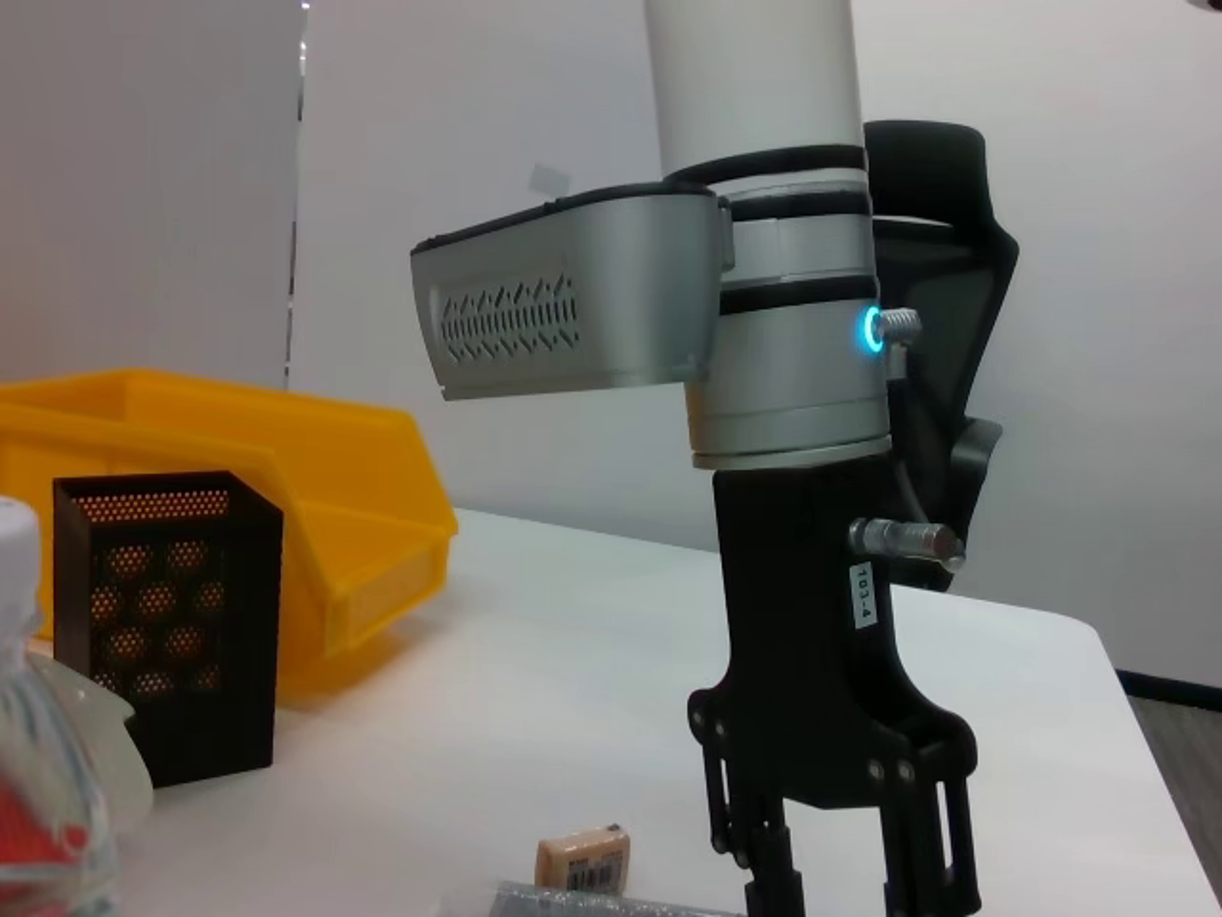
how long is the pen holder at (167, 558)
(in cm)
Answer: About 12.8 centimetres.
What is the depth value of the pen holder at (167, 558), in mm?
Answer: About 434 millimetres.
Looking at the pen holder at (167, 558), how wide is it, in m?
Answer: About 0.087 metres.
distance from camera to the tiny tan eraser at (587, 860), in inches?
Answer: About 15.6 inches.
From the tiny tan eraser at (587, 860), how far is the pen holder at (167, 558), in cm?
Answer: About 18.9 centimetres.
